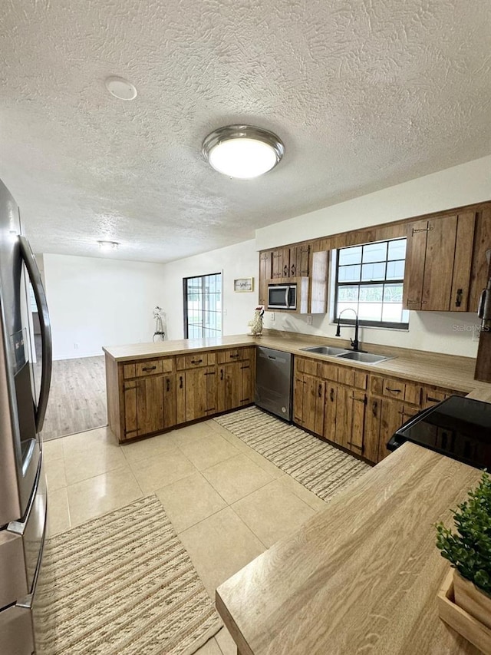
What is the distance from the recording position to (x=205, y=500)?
208 centimetres

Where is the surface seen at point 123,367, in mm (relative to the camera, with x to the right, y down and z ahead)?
(-1194, 389, 2725)

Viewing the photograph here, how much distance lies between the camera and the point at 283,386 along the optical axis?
3279mm

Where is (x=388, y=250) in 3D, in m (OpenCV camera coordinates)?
(1.51, -0.81, 2.95)

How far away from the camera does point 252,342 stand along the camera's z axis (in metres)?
3.63

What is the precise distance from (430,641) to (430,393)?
191 centimetres

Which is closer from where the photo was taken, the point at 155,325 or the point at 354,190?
the point at 354,190

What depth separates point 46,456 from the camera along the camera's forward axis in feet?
8.57

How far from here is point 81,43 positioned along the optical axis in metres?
1.14

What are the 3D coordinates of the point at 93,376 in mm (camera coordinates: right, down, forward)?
(-2861, 927, 5273)

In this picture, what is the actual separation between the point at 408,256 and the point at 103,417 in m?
3.82

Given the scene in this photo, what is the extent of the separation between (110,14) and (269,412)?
11.5 feet

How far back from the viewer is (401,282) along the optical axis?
9.36ft

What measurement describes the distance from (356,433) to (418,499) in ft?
6.18

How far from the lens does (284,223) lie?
3.73 meters

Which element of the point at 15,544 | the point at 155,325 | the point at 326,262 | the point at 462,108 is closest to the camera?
the point at 15,544

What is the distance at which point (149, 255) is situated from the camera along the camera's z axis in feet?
21.4

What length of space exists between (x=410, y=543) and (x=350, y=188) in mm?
2755

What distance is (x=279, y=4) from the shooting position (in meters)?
0.98

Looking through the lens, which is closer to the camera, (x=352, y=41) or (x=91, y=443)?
(x=352, y=41)

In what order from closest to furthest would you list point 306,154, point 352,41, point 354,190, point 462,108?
point 352,41
point 462,108
point 306,154
point 354,190

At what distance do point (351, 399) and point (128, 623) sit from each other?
2.13 m

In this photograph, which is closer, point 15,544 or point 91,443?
point 15,544
